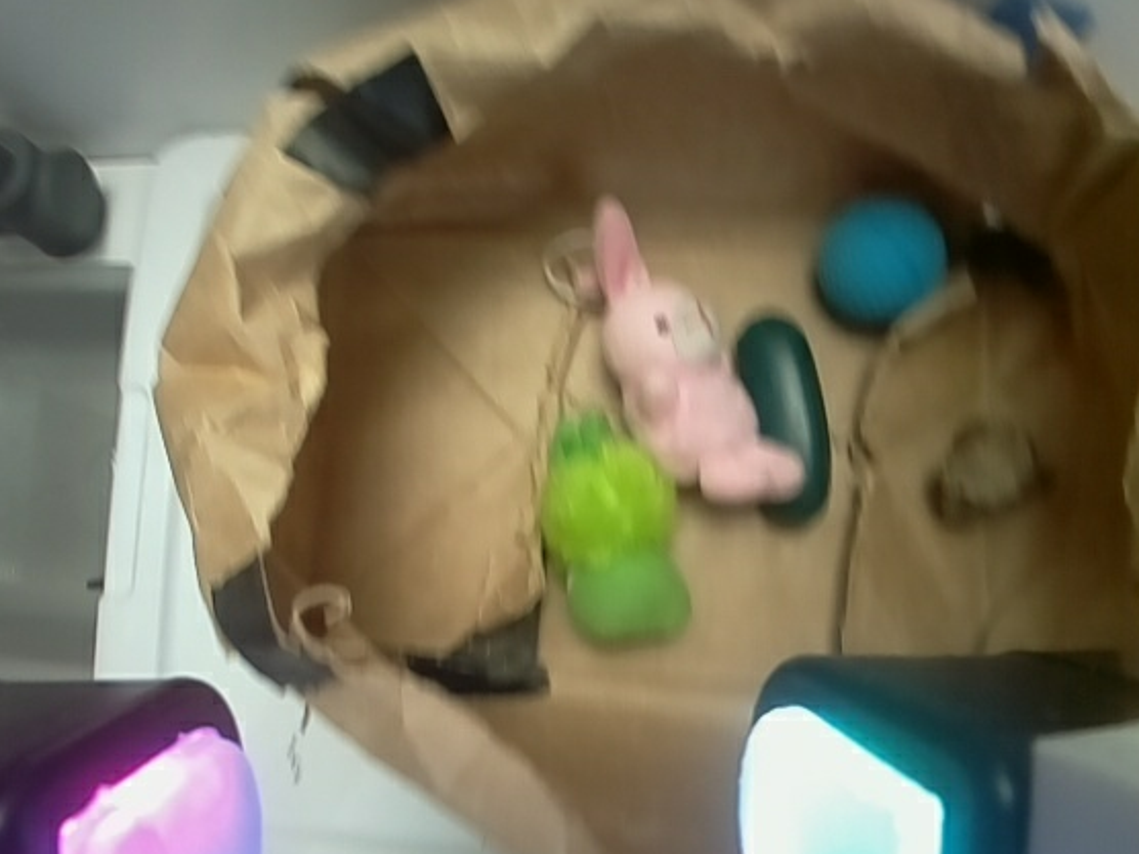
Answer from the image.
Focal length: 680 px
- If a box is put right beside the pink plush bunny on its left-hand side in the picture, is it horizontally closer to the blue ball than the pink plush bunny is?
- No.
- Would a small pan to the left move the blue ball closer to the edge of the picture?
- Yes.
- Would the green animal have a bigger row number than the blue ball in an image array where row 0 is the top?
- Yes.
